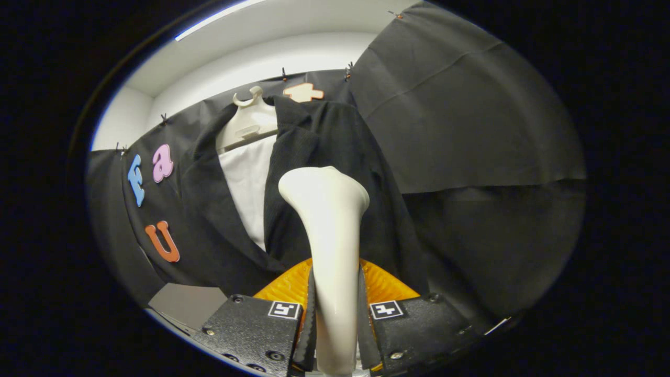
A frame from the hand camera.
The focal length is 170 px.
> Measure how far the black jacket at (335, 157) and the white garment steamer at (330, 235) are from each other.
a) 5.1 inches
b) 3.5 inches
a
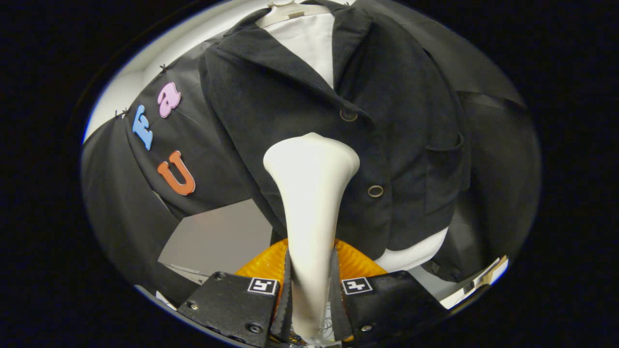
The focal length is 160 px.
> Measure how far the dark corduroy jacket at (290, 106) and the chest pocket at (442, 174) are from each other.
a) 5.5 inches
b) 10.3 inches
b
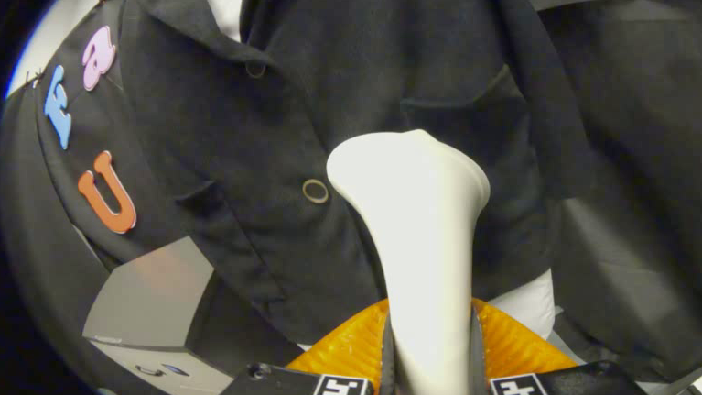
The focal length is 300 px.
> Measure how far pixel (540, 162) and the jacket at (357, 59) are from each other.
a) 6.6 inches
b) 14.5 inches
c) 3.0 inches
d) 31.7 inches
a
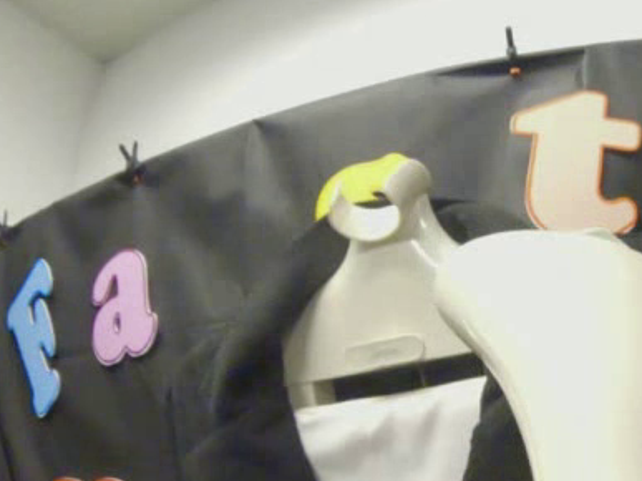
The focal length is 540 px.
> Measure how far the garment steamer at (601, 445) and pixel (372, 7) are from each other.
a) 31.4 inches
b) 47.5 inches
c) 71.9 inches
b
